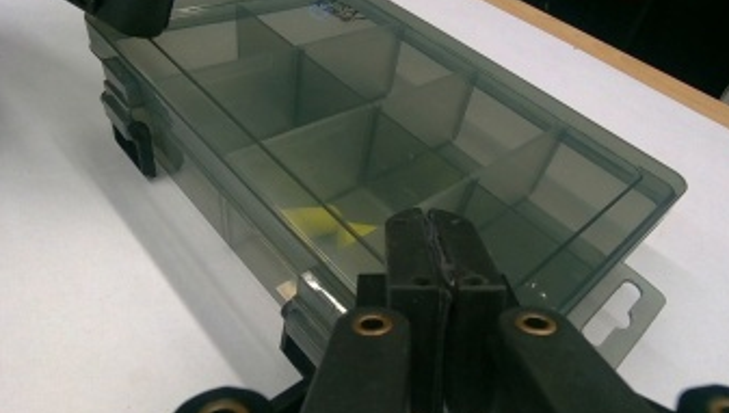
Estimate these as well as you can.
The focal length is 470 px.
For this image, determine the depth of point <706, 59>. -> 161 centimeters
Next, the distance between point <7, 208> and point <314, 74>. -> 12 centimeters
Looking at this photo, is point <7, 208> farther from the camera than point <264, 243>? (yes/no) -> Yes
